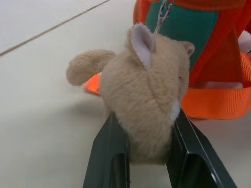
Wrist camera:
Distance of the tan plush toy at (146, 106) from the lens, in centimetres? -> 6.2 cm
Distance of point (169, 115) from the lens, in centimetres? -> 6.4 cm
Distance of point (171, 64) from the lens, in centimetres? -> 6.9 cm
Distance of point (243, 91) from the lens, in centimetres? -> 12.6 cm
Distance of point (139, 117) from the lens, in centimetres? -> 6.2 cm
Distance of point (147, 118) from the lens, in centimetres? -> 6.2 cm
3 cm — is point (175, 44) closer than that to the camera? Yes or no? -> no
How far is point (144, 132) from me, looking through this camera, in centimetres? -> 6.2 cm
